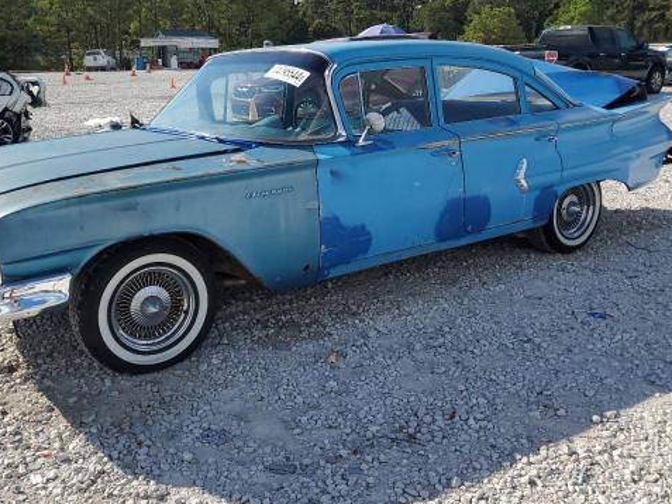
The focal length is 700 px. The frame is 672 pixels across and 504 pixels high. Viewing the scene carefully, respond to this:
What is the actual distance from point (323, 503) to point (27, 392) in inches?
68.4

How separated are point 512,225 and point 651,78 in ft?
52.8

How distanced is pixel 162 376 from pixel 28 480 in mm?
949

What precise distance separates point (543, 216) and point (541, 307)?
957 mm

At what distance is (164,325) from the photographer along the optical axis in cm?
379

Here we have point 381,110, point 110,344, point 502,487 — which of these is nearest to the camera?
point 502,487

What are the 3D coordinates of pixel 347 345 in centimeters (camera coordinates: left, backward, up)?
(-6, -412, -54)

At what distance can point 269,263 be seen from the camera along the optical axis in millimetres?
3938

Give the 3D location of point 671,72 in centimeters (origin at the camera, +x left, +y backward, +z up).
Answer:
(-1032, -2206, 555)

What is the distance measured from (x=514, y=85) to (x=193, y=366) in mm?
3125

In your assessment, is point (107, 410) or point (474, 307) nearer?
point (107, 410)

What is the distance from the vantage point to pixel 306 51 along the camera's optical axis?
173 inches

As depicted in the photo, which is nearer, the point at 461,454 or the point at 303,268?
the point at 461,454

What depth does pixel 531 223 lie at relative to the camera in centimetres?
531

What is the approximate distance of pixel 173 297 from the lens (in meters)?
3.78

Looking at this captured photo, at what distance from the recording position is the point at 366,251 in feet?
14.1

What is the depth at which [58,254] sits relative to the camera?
3263 millimetres

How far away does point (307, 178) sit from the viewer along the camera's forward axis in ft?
13.0

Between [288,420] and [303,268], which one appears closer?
[288,420]

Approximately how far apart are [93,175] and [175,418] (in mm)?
1299

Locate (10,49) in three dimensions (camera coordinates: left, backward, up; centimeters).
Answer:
(2952, -6182, 1833)

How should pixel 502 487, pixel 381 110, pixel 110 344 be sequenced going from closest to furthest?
pixel 502 487, pixel 110 344, pixel 381 110

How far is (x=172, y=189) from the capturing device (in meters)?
3.52
